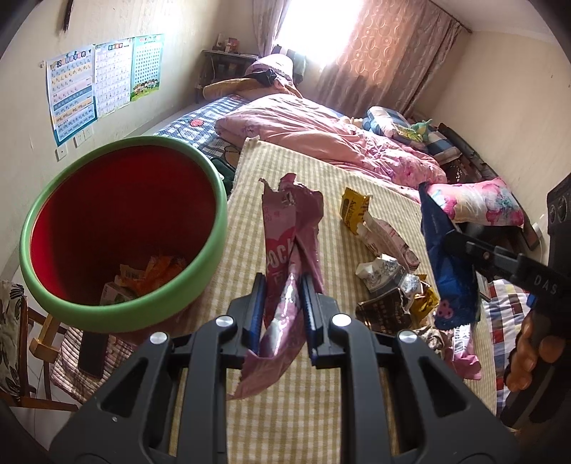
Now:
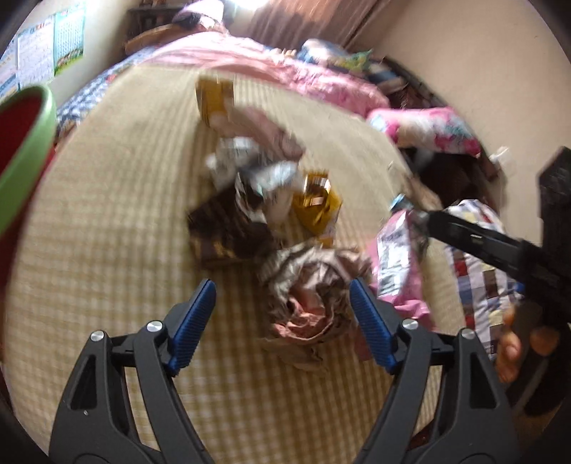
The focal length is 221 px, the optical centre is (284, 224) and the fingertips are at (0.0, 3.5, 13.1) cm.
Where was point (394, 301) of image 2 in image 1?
[461, 356]
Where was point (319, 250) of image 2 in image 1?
[432, 329]
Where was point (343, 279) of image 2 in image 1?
[442, 344]
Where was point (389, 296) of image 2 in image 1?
[459, 353]
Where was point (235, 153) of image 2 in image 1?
[387, 265]
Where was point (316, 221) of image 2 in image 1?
[421, 309]
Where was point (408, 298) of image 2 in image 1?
[467, 354]
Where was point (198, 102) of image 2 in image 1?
[345, 208]
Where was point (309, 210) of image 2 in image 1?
[417, 301]
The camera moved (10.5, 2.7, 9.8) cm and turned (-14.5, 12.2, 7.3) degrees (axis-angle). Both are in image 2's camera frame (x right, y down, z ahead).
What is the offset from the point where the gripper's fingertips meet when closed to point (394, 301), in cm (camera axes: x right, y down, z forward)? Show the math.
Match in image 1: (461, 356)
Lens distortion: too large to triangulate
Depth by eye ≈ 11.8 cm
Right of the camera ≈ 6.8 cm
Down from the camera ≈ 4.8 cm
Offset = (right, down, depth) - fingertips = (6.8, 4.8, 11.8) - (0.0, 3.5, 13.1) = (6.8, 1.3, -1.3) cm
Would the fingertips close on that exact spot? no
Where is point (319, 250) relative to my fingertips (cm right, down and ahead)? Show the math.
Match in image 1: (432, 329)
Lens distortion: too large to triangulate
Depth by eye ≈ 12.6 cm
Right of the camera = (x - centre x) · depth / focal length = (319 - 284) · 12.6 / 221 = 2.0 cm
Down from the camera = (y - centre y) · depth / focal length = (250 - 224) · 12.6 / 221 = 1.5 cm
Offset = (right, down, depth) - fingertips = (2.0, 1.5, 12.6) - (0.0, 3.5, 13.1) = (2.0, -2.0, -0.5) cm
Would the fingertips close on that exact spot? no
